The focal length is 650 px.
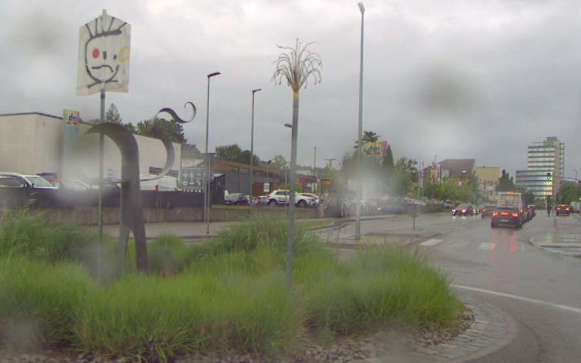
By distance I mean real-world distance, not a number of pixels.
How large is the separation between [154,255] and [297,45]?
3835 millimetres

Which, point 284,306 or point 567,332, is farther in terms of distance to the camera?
point 567,332

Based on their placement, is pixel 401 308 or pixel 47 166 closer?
pixel 401 308

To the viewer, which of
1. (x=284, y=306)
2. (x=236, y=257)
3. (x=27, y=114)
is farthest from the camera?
(x=27, y=114)

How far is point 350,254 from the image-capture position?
29.5 ft

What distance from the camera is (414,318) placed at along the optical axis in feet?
21.9

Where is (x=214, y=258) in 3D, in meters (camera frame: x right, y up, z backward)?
(-1.08, -1.05, -9.10)

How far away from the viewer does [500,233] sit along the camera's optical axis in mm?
47380

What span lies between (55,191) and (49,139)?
2415cm

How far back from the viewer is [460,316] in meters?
7.26

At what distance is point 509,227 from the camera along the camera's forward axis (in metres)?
47.4

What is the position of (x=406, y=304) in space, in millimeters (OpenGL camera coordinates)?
(1101, -1168, -6633)

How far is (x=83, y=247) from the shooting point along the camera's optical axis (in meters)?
9.58

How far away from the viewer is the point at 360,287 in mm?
6539

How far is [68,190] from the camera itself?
26774 mm

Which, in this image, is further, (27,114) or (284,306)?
(27,114)

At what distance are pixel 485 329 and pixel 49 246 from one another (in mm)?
6183

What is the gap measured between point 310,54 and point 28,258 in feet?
13.5

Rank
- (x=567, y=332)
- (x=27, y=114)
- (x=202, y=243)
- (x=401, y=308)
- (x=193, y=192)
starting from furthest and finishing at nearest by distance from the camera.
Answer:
(x=27, y=114)
(x=193, y=192)
(x=202, y=243)
(x=567, y=332)
(x=401, y=308)

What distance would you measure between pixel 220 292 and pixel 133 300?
32.8 inches

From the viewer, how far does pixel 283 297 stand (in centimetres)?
582

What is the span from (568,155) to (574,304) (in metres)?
12.0

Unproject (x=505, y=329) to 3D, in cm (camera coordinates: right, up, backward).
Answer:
(211, -144, -696)
